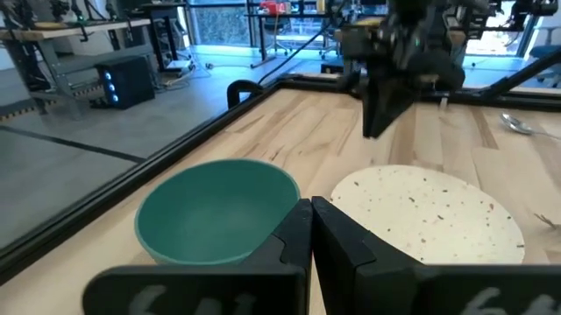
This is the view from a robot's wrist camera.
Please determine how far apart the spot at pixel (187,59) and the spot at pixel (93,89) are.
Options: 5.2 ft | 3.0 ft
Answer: 5.2 ft
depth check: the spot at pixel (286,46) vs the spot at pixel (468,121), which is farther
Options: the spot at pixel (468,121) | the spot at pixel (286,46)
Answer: the spot at pixel (286,46)
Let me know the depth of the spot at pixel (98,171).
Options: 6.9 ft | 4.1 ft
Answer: 6.9 ft
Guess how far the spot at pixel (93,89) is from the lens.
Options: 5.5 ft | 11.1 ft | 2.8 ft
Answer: 11.1 ft
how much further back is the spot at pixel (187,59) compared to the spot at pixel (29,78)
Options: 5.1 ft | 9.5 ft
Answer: 5.1 ft
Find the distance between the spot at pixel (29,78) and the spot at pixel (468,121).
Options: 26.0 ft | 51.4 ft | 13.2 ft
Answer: 13.2 ft
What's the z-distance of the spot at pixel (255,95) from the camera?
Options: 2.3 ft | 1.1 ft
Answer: 2.3 ft
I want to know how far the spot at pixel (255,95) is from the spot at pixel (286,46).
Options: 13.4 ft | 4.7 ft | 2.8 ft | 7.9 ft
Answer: 13.4 ft
